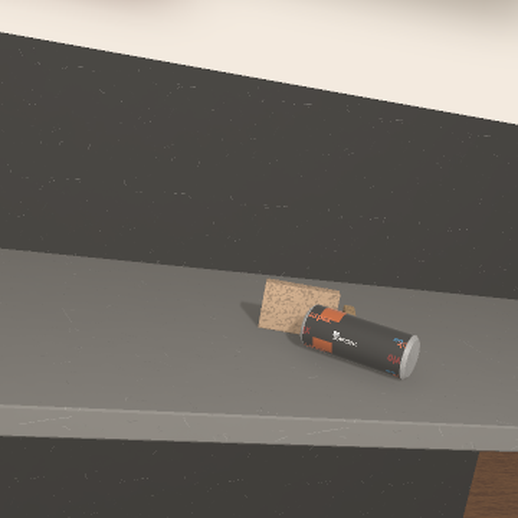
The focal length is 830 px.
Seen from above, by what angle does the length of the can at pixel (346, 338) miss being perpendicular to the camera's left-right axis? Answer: 63°
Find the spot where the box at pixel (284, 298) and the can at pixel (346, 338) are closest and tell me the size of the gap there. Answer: 1.3 cm
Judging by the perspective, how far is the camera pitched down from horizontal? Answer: 14°
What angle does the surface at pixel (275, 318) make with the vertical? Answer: 0°
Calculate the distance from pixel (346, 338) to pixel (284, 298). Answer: 11.4 cm
